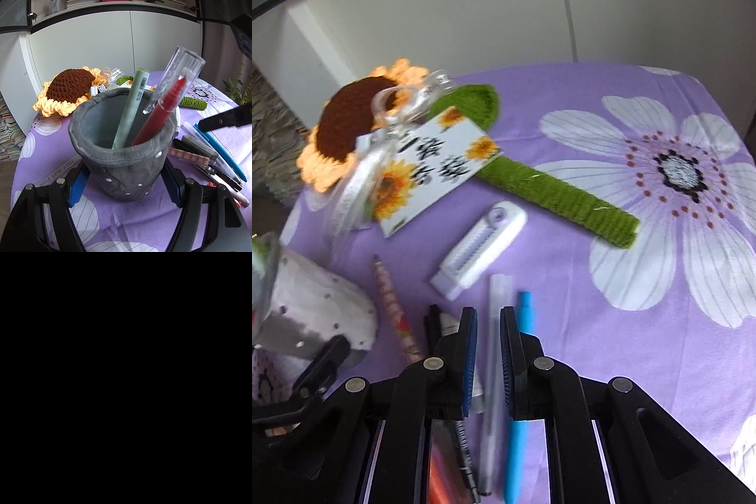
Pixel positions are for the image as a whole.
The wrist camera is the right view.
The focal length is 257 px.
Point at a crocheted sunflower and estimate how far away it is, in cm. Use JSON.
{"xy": [346, 129], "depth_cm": 22.8}
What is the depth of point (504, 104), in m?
0.26
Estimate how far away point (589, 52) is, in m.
0.40
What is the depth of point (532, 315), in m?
0.15
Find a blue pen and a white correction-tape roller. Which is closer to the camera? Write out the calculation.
Blue pen: pixel (516, 448), depth ≈ 11.1 cm
White correction-tape roller: pixel (479, 250), depth ≈ 16.7 cm
Comparison: 11.1 < 16.7
Answer: blue pen
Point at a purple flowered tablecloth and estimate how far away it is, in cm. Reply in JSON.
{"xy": [638, 338], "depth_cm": 12.8}
